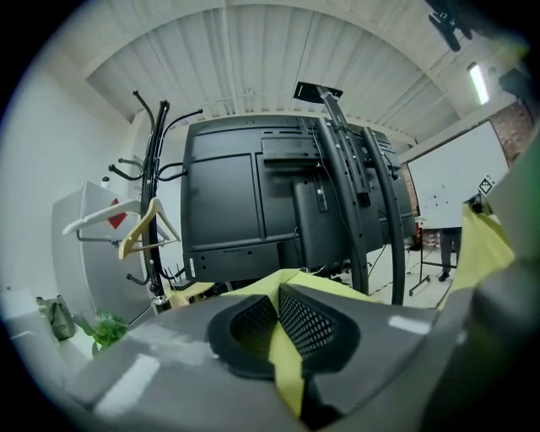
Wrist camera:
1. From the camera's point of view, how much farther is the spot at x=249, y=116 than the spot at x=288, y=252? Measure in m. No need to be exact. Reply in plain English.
Close to 0.09 m.
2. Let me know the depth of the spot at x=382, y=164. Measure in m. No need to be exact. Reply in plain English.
Maybe 0.36 m.
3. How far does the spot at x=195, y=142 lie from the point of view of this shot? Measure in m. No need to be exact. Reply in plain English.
0.43 m.
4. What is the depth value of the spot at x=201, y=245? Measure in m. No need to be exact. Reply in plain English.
I'd say 0.38 m.
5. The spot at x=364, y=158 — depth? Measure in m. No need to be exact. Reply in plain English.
The camera is 0.41 m from the spot at x=364, y=158.
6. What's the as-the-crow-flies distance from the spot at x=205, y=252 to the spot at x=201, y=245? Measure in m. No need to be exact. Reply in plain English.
Around 0.04 m.
